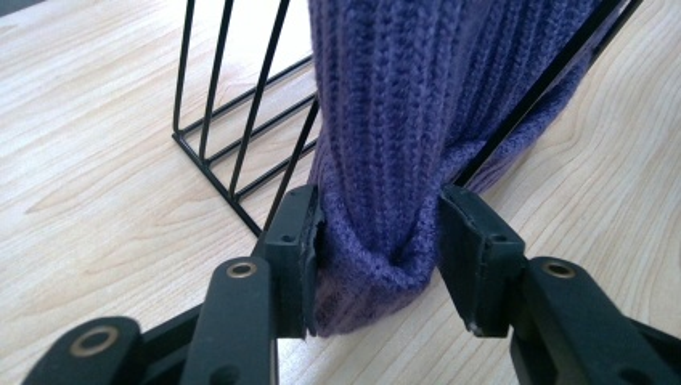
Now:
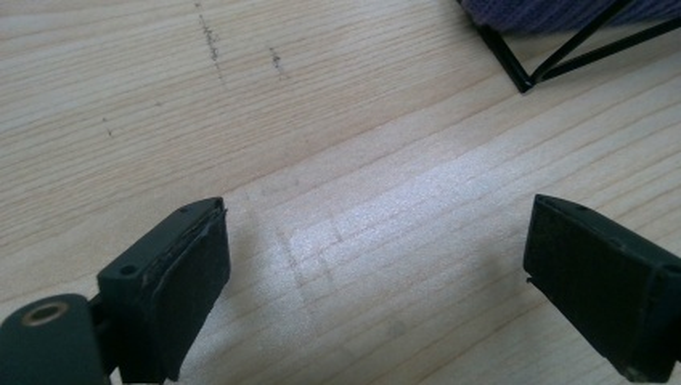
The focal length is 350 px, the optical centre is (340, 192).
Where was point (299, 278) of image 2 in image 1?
out of view
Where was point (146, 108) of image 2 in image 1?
out of view
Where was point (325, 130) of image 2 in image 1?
out of view
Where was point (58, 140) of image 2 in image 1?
out of view
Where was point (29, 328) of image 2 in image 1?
on the gripper
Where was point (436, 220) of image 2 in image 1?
out of view
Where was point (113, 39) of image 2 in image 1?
out of view
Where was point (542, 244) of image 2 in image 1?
on the gripper
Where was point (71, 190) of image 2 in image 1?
out of view
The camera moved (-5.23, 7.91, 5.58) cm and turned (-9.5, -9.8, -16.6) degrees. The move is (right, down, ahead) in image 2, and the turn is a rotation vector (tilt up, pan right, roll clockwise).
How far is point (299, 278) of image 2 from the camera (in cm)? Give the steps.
Match in image 1: out of view, so can't triangulate
Depth: about 10.9 cm
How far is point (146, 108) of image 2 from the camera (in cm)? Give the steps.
Match in image 1: out of view, so can't triangulate
Depth: about 12.6 cm
